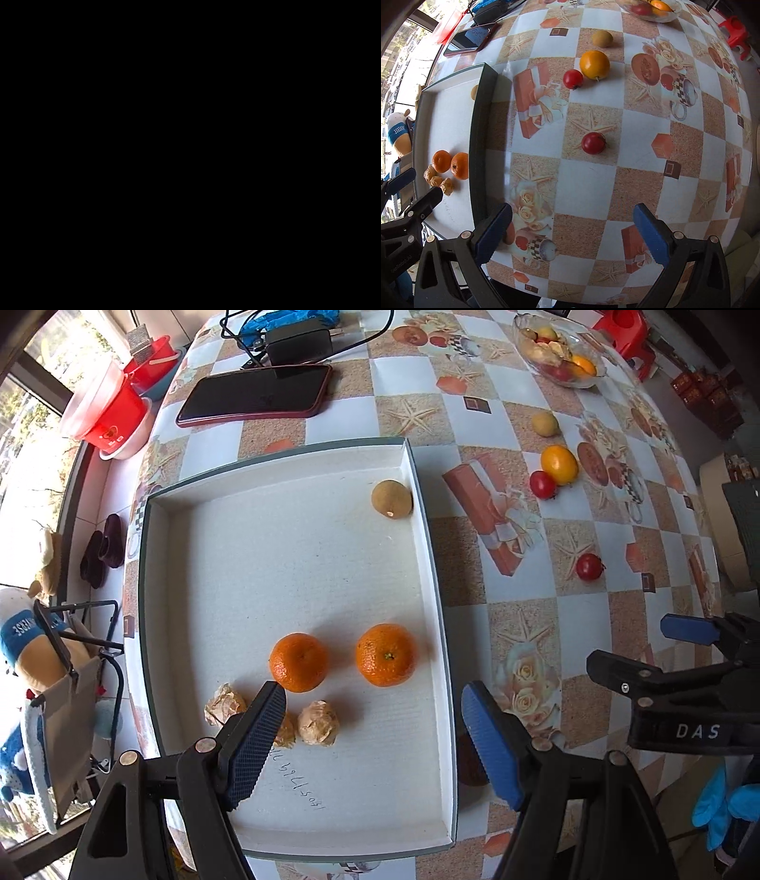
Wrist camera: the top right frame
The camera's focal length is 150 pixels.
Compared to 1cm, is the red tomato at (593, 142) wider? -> Yes
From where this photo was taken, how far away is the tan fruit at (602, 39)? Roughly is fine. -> Maybe 12cm.
